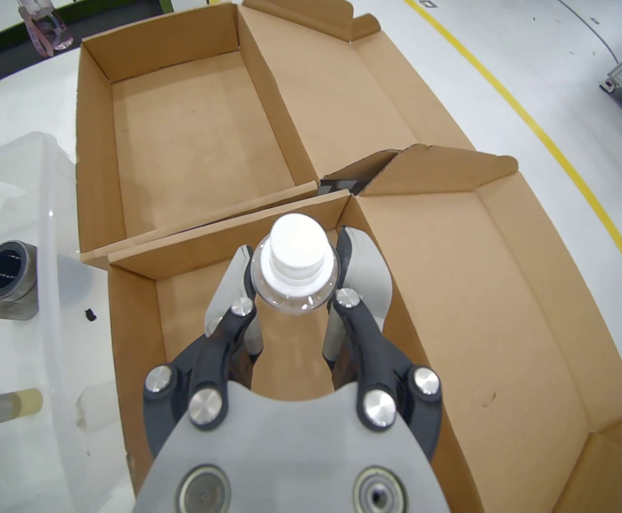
Q: Tell me how far into the scene the surface at <103, 285> sits, measured from the camera.
[A] 36.0 cm
[B] 11.2 cm
[C] 20.1 cm
A: C
Q: The surface at <132, 134> closer than the surface at <142, 288>?
[A] Yes
[B] No
A: B
Q: I'd like to know the distance between the surface at <103, 285> and the surface at <541, 338>.
[A] 239.0 cm
[B] 135.6 cm
[C] 43.6 cm
[D] 76.9 cm
A: C
Q: The surface at <268, 350> — depth?
[A] 14.4 cm
[B] 22.3 cm
A: B
Q: What's the distance to the surface at <504, 272> from the camera position?
[A] 149.6 cm
[B] 81.7 cm
[C] 44.7 cm
[D] 24.4 cm
A: D
Q: Work out how far the surface at <434, 303> is from the camera's viewpoint.
[A] 9.7 cm
[B] 18.4 cm
A: B
Q: How far away from the viewer does the surface at <541, 338> sit?
[A] 22.5 cm
[B] 46.8 cm
[C] 5.2 cm
[D] 10.8 cm
A: A
